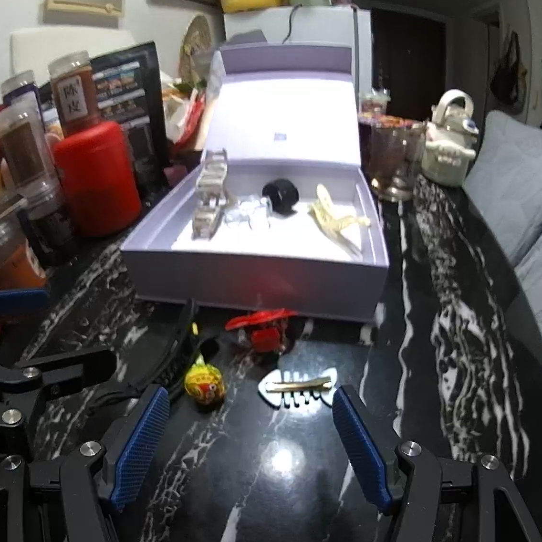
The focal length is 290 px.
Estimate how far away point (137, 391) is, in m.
0.189
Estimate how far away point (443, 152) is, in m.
0.385
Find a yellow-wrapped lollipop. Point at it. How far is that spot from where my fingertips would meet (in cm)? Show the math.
Where the fingertips would meet: pixel (253, 391), depth ≈ 12.9 cm
Yellow-wrapped lollipop: pixel (204, 385), depth ≈ 17.8 cm
Forward = object depth − fingertip depth = 17.8 − 12.9 = 4.9 cm
Right of the fingertips ≈ -3.0 cm
Down from the fingertips ≈ 1.1 cm
Total distance = √(forward² + right² + down²) = √(4.9² + (-3.0)² + 1.1²) = 5.8 cm
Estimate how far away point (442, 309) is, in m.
0.235
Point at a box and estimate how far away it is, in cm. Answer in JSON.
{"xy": [284, 119], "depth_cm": 36.5}
